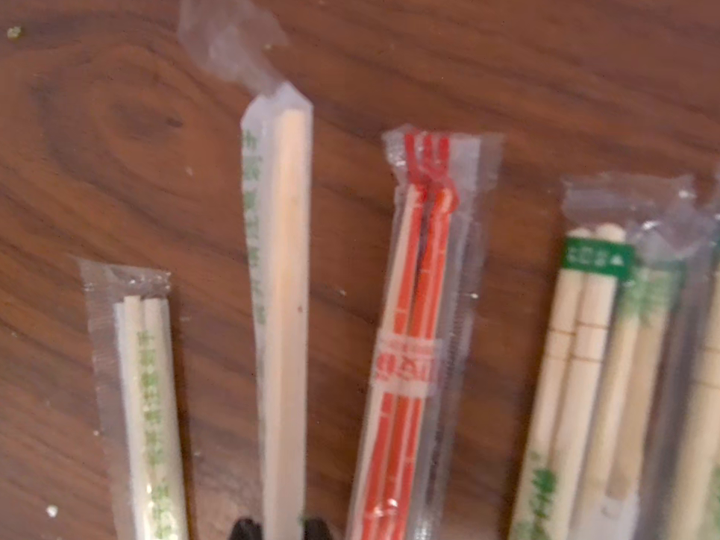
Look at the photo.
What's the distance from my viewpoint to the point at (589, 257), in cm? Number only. 11
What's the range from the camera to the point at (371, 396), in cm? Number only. 11
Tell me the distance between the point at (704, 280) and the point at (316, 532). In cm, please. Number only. 9
